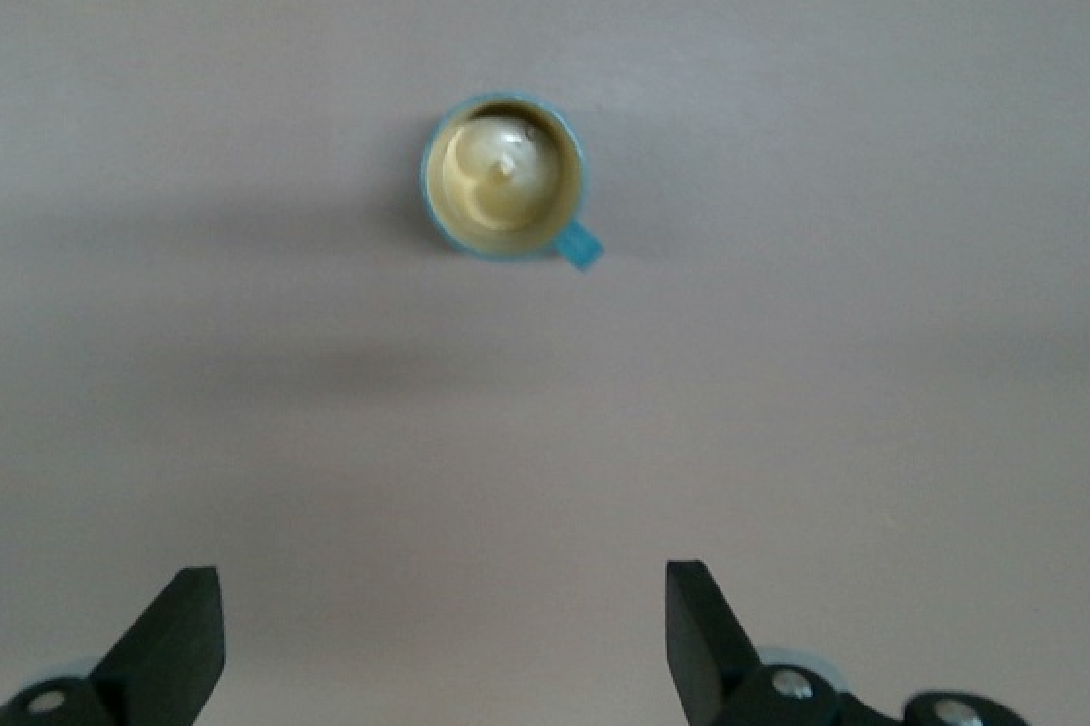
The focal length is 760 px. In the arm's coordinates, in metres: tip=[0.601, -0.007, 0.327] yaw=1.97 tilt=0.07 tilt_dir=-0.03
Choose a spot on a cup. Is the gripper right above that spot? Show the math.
Cup: at (504, 180)
Where the gripper would land: (486, 305)
Error right in the image ≈ 0.012 m
Error up in the image ≈ 0.079 m
Image right, in the arm's axes = (cos(yaw), sin(yaw)) = (cos(1.97), sin(1.97)) = (-0.389, 0.921)
Image up, in the arm's axes = (-sin(yaw), cos(yaw)) = (-0.921, -0.389)
Move = error right * image right + error up * image up = 0.012 * (-0.389, 0.921) + 0.079 * (-0.921, -0.389) = (-0.077, -0.020) m
Target = tip + move = (0.601, -0.007) + (-0.077, -0.020) = (0.524, -0.027) m
Length of the move = sqrt((-0.077)^2 + (-0.020)^2) = 0.080 m
Lined up (within 0.02 m)? 0.080 >= 0.02, so no
